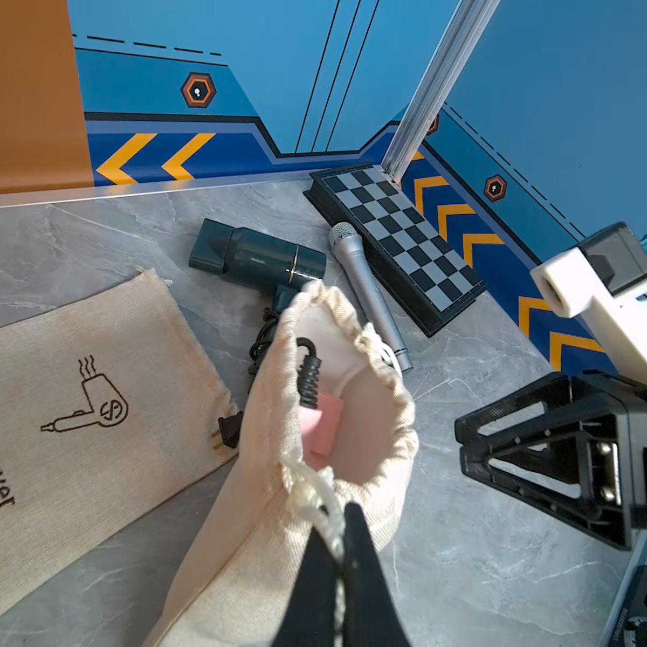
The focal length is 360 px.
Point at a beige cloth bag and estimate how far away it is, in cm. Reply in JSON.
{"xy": [20, 443], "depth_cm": 29.3}
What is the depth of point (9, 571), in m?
0.250
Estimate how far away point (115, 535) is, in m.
0.286
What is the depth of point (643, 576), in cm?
44.8
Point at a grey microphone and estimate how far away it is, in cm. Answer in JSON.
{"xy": [347, 243], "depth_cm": 53.3}
